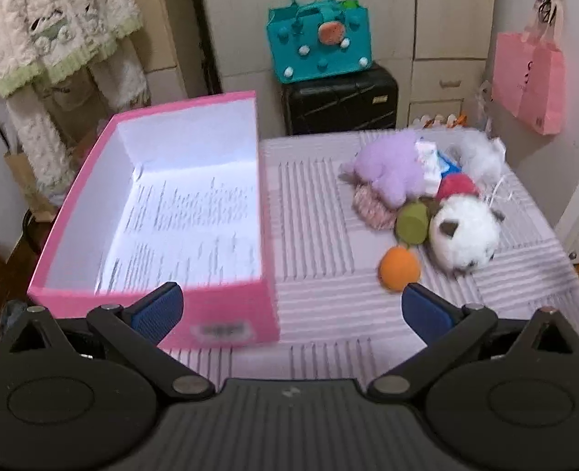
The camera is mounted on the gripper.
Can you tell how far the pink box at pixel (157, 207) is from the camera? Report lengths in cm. 43.3 cm.
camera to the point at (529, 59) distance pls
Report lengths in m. 0.755 m.
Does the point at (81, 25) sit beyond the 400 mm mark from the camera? Yes.
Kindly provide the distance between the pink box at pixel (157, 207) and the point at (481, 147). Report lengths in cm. 45.3 cm.
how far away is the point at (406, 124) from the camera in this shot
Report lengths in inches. 50.7 in.
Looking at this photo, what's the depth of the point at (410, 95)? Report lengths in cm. 118.7 cm.
